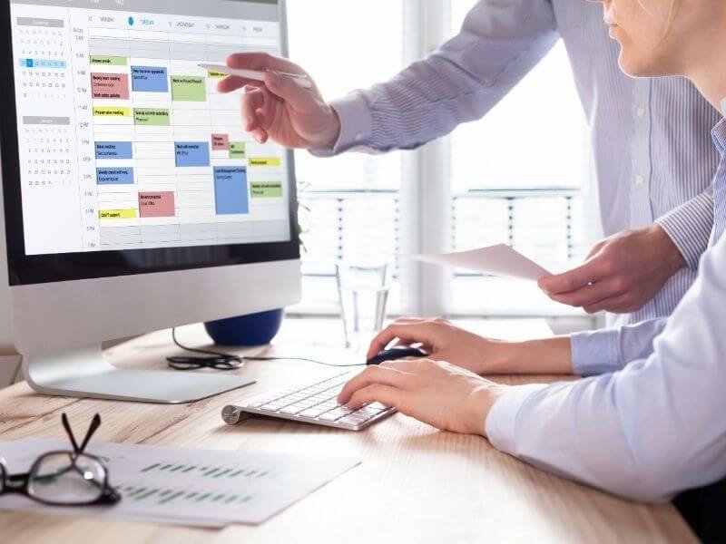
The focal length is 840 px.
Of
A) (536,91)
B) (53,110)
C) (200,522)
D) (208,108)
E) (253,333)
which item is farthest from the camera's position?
(536,91)

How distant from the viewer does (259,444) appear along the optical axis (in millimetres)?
938

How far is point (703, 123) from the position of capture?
5.13ft

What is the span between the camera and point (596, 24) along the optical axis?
68.8 inches

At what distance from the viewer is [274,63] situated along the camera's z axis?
1.43m

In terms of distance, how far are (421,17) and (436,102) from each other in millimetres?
1260

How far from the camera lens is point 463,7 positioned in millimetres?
3074

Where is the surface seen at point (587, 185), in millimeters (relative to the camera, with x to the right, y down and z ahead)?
(820, -316, 3066)

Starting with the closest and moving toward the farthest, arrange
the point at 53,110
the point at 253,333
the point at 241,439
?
the point at 241,439 → the point at 53,110 → the point at 253,333

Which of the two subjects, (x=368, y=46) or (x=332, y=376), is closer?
(x=332, y=376)

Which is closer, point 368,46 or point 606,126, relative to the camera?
point 606,126

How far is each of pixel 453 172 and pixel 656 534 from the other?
8.33 feet

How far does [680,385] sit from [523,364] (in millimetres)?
601

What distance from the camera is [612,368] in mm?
1322

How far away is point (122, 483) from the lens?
0.79m

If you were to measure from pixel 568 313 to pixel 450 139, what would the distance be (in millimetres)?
780

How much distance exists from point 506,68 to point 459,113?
0.15 metres

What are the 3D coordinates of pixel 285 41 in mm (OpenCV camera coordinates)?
(-144, -429, 1562)

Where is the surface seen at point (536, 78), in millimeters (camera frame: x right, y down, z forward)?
(637, -710, 3078)

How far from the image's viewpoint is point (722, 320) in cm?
73

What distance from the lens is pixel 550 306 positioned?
3.12 m

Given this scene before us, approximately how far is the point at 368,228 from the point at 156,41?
196cm
